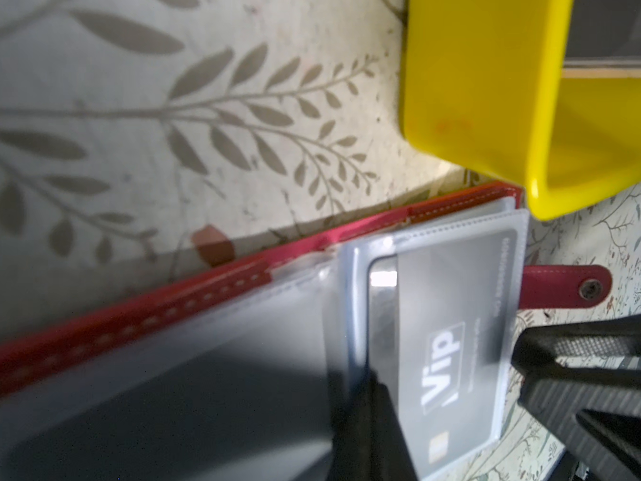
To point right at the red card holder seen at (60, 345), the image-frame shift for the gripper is up.
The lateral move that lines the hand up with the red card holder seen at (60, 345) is 4.7 centimeters to the left.
